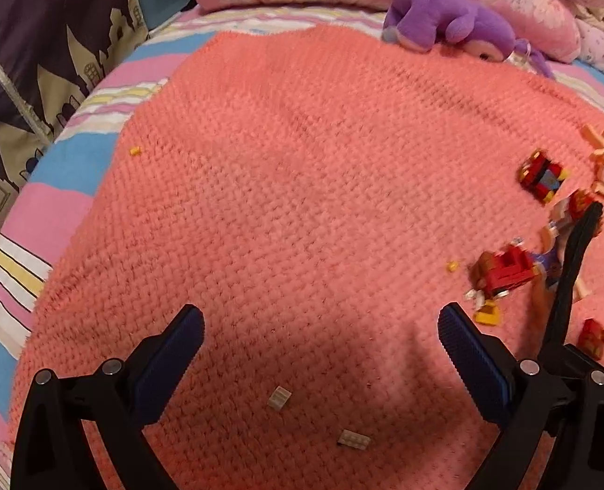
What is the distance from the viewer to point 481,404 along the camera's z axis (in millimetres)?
67

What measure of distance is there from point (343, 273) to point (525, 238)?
0.453ft

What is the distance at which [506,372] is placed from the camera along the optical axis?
0.061m

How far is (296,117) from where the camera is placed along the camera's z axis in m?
0.226

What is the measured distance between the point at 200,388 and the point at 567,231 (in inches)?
10.37

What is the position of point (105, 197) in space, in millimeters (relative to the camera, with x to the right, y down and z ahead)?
(-151, -33, 182)

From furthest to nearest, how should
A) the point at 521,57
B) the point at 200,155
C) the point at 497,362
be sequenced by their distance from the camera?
the point at 521,57 > the point at 200,155 > the point at 497,362

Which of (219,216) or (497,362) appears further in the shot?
(219,216)

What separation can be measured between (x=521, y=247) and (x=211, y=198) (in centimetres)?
22.1

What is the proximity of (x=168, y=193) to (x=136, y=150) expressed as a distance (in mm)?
57

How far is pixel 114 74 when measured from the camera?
1.035 feet

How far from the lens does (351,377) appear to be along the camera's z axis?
0.140 meters

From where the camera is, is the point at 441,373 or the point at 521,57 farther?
the point at 521,57

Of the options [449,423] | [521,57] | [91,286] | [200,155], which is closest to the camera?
[449,423]

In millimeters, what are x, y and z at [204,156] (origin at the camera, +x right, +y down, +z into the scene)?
(-75, -66, 206)

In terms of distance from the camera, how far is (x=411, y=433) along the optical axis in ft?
0.407

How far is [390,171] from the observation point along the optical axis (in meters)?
0.199

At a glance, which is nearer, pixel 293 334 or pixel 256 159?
pixel 293 334

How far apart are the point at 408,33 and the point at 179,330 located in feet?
1.097

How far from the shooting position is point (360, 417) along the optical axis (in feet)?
0.434

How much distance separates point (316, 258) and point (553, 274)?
16.2 centimetres

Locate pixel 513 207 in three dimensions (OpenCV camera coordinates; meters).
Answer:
(0.158, -0.026, 0.174)

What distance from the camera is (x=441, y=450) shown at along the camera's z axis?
11.5 centimetres
